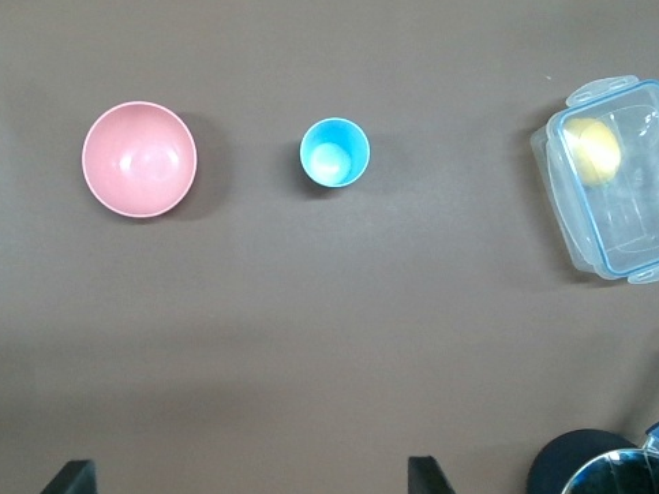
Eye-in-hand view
Looking through the camera, pixel (605, 411) is about 69.7 centimeters away.
The camera is separated from pixel (281, 29) by 67.2 centimeters.
Pixel (573, 231) sits 65.3 centimeters from the camera.
